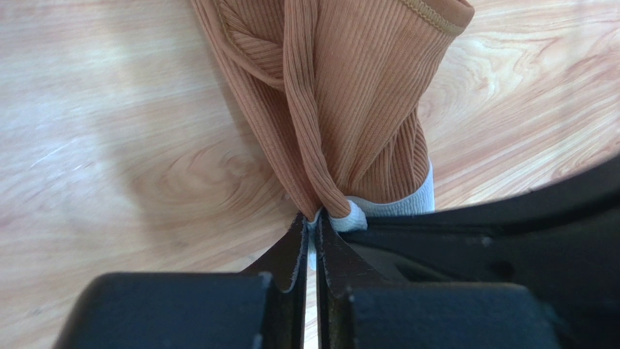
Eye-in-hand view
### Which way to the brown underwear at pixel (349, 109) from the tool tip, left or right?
right

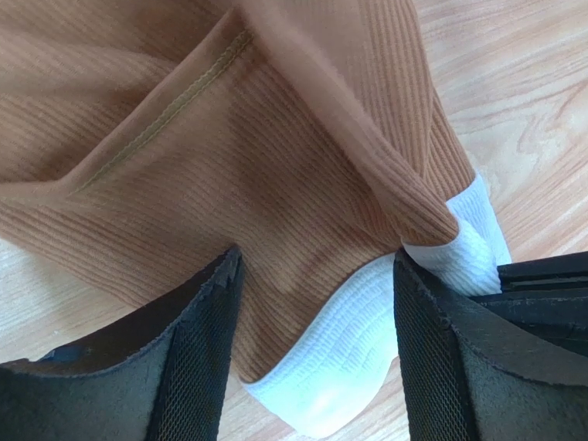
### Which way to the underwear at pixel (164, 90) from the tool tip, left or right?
left

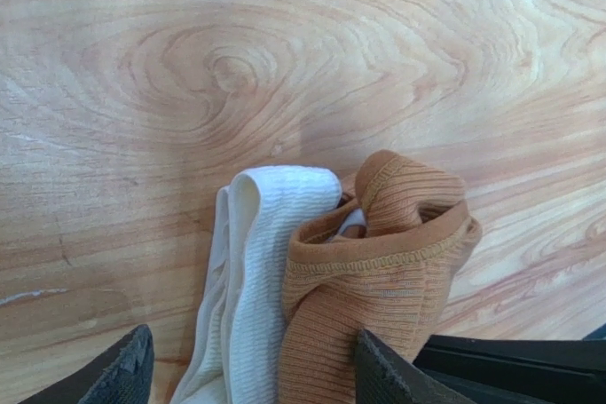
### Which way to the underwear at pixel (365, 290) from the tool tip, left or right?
right

